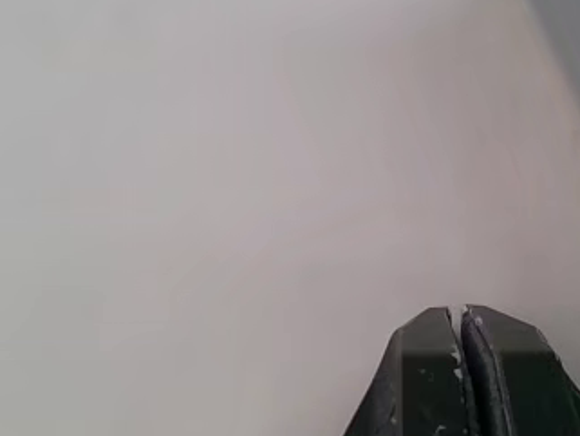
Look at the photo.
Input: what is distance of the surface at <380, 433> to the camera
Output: about 66 millimetres
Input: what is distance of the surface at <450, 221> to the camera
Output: about 107 millimetres
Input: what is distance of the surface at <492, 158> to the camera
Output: about 111 millimetres
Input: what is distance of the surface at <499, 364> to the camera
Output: about 71 millimetres
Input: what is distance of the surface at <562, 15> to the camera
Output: about 112 millimetres
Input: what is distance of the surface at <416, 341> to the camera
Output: about 77 millimetres
